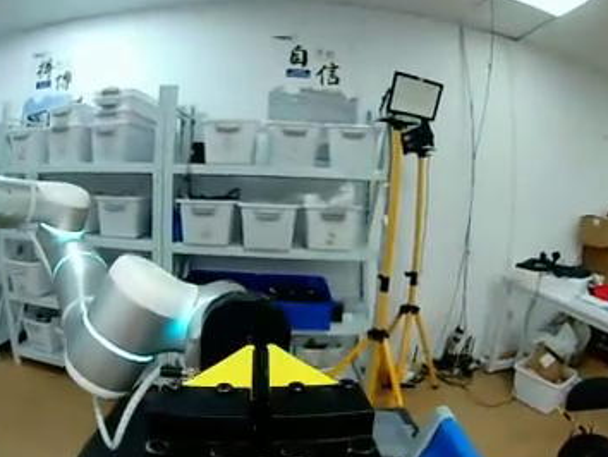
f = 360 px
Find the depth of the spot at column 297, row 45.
7.5 feet.
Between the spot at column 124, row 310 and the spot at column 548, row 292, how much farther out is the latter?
4.8 feet.
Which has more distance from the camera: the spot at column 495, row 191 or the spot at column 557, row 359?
The spot at column 495, row 191.
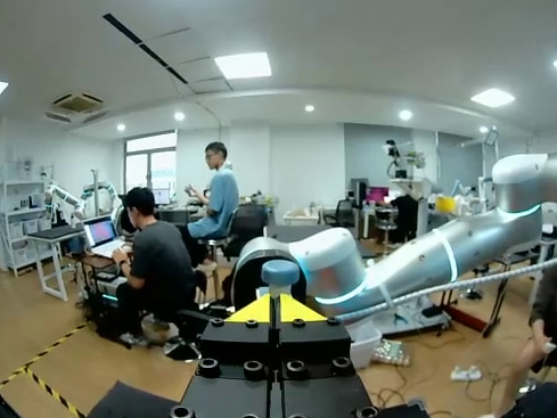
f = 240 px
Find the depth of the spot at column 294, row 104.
12.3 feet.
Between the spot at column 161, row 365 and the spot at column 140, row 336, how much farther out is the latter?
0.8 feet.
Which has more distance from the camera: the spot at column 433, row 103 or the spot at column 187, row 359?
The spot at column 433, row 103.
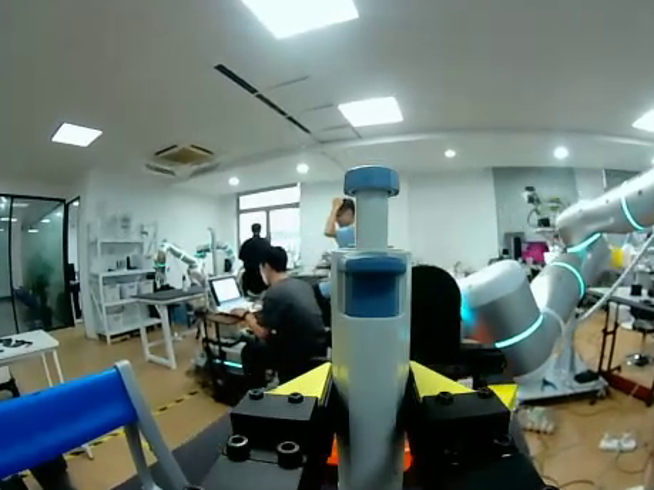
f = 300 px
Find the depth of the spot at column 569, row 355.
5.4 feet.
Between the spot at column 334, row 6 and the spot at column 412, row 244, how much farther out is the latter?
12.3 feet.
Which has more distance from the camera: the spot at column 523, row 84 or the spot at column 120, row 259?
The spot at column 120, row 259.
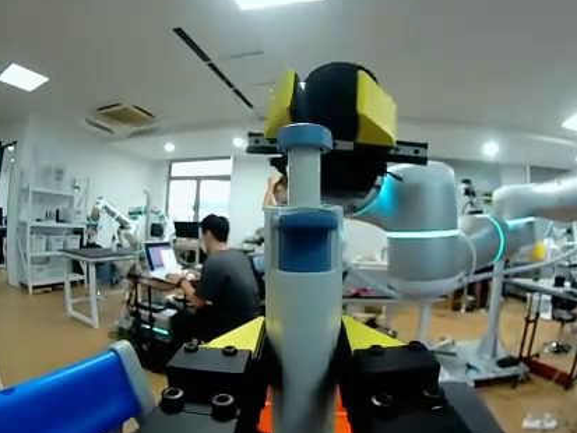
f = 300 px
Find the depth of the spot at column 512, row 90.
7.5 feet.
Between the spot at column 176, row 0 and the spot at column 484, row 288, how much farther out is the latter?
7.2 feet.
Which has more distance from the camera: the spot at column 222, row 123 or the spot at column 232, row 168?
The spot at column 232, row 168.
